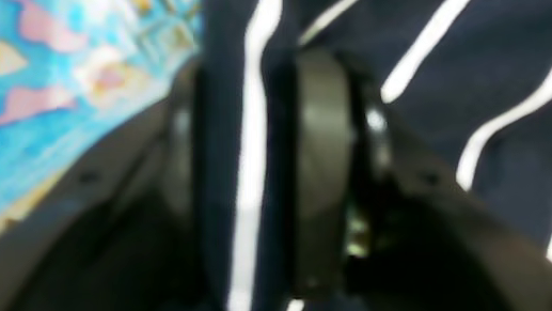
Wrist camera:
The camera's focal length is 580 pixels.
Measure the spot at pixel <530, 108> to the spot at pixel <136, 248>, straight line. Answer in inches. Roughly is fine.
4
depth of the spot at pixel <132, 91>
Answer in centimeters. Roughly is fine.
13
